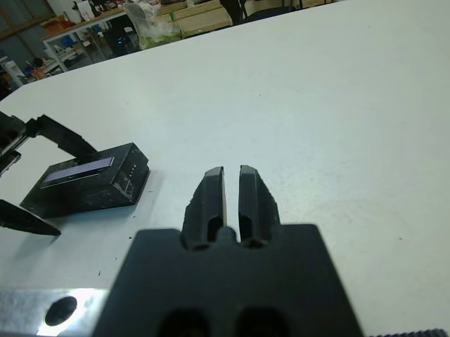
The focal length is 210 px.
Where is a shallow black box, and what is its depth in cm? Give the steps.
Location: (84, 193)
Endpoints: (23, 200), (148, 169)
Span in pixels = √((148 − 23)² + (200 − 169)²) = 129 px
Actual span ≈ 12.3 cm
Distance = focal length × actual span ÷ span in pixels = 210 × 12.3 ÷ 129 = 20.0 cm
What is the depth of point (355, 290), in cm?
11.5
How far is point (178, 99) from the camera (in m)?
0.334
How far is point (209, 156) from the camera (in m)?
0.220
